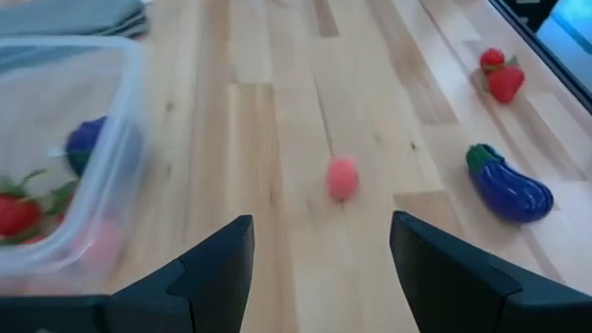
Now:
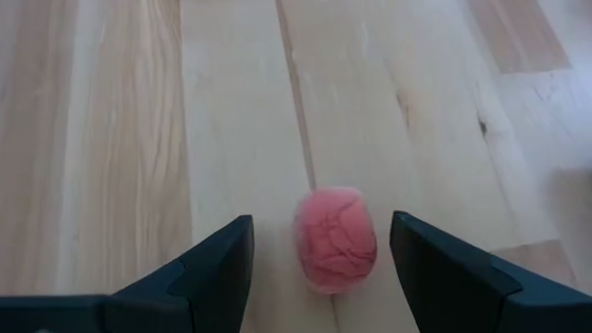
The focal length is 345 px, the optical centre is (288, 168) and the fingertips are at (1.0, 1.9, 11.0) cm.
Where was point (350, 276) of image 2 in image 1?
[348, 186]
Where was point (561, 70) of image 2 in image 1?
[454, 124]
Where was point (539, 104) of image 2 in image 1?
[441, 138]
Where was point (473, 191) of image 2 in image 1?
[407, 170]
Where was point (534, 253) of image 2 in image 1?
[433, 195]
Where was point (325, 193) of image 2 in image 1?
[339, 160]
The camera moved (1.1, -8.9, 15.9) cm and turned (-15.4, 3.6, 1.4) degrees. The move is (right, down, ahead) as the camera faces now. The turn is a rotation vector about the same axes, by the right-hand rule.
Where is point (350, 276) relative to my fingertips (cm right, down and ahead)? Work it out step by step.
Same point in image 1: (348, 186)
Lens distortion: small
With the camera's turn undone = (348, 186) rotated by (15.4, -3.6, -1.4) degrees = (326, 91)
Shift in y = 91 − 276 = -185 px
Pixels from centre = 91 − 168 = -77 px
Depth = (focal length × move down − pixels from centre × move ahead) / shift = (345 × (-8.9) − (-77) × 15.9) / (-185) = (-3070.5 − (-1224.3)) / (-185) = -1846.2 / (-185) = 10.0 cm
Right of the camera = (x − centre x) × depth / focal length = (350 − 288) × 10.0 / 345 = 1.8 cm
Down from the camera = (y − centre y) × depth / focal length = (276 − 168) × 10.0 / 345 = 3.1 cm
Offset = (right, down, depth) − fingertips = (1.8, 3.1, 10.0) − (1.0, 1.9, 11.0) = (0.8, 1.2, -1.0) cm
Would the fingertips close on that exact spot? yes
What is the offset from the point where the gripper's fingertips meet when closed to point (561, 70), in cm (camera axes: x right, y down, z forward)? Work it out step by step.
Same point in image 1: (454, 124)
Lens distortion: small
With the camera's turn undone = (454, 124) rotated by (15.4, -3.6, -1.4) degrees = (437, 23)
Shift in x = 437 − 561 = -124 px
Pixels from centre = 437 − 288 = 149 px
Depth = (focal length × move right − pixels from centre × move ahead) / shift = (345 × 1.1 − 149 × 15.9) / (-124) = (379.5 − 2369.1) / (-124) = -1989.6 / (-124) = 16.0 cm
Right of the camera = (x − centre x) × depth / focal length = (561 − 288) × 16.0 / 345 = 12.7 cm
Down from the camera = (y − centre y) × depth / focal length = (70 − 168) × 16.0 / 345 = -4.5 cm
Offset = (right, down, depth) − fingertips = (12.7, -4.5, 16.0) − (1.0, 1.9, 11.0) = (11.7, -6.4, 5.0) cm
Would the fingertips close on that exact spot? no
